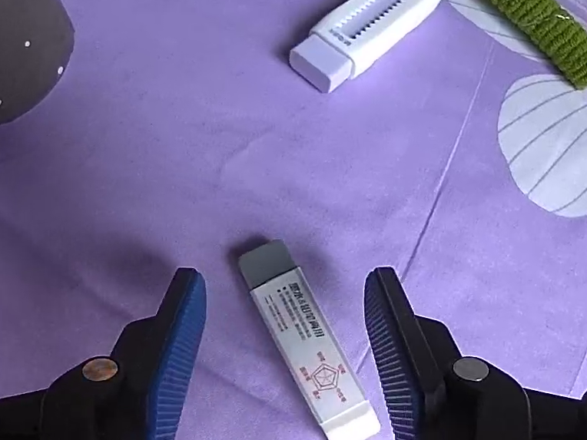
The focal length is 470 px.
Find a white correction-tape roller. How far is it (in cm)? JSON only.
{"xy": [353, 35], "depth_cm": 17.0}
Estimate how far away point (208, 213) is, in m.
0.149
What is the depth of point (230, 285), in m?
0.138
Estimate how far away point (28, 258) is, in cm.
13.7
